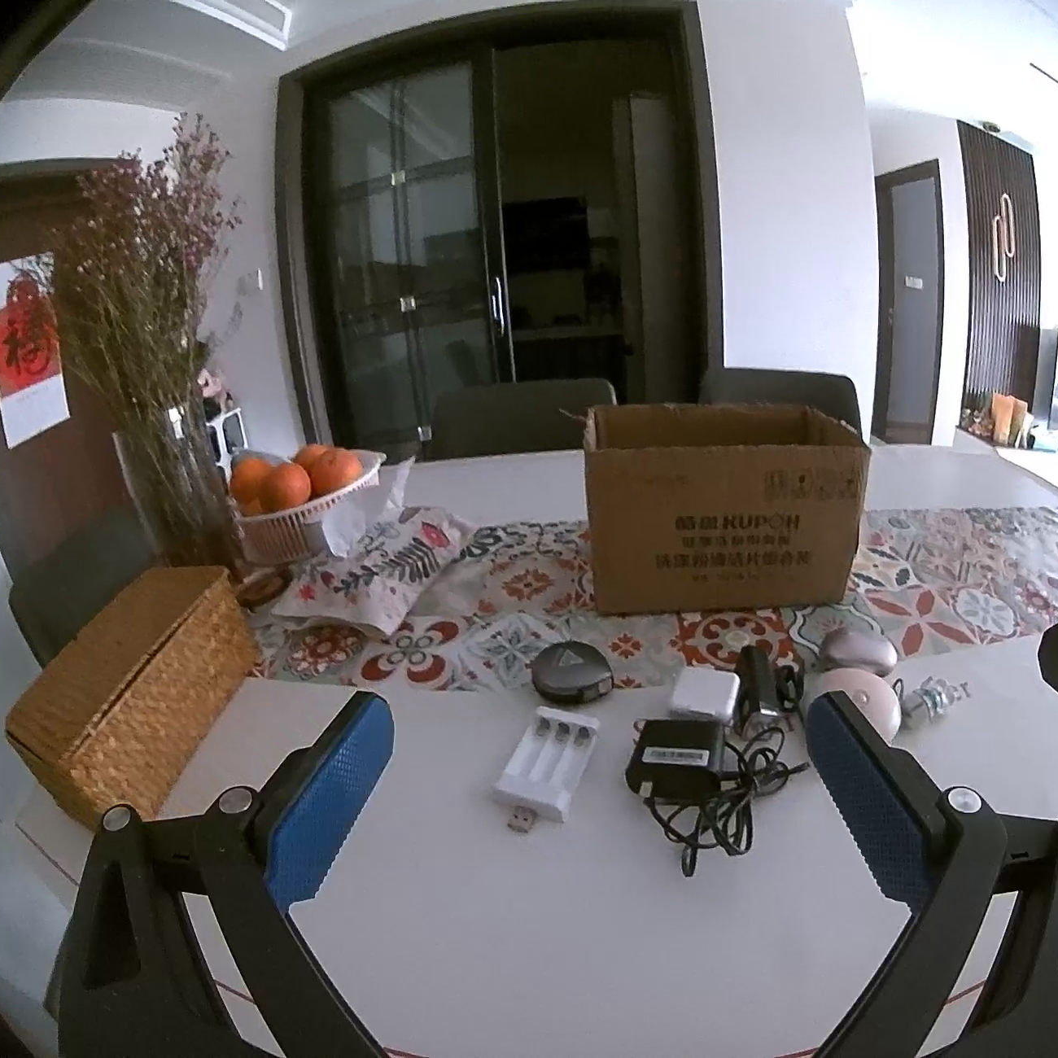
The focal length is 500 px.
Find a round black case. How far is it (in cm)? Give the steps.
Position in the image: (571, 668)
Edge pixels: (530, 678), (610, 668)
Apparent size = √((610 − 530)² + (678 − 668)²) = 81 px
Actual size ≈ 5.6 cm
Depth = focal length × actual size ÷ apparent size = 500 × 5.6 ÷ 81 = 34.6 cm
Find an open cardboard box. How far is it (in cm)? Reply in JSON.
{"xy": [723, 521], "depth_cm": 38.5}
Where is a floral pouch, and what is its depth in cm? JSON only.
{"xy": [378, 570], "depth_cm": 41.8}
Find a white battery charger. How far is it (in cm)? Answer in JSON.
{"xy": [547, 757], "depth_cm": 29.7}
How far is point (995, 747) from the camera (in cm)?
25.5
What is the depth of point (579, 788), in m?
0.282
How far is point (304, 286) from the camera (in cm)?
143.2
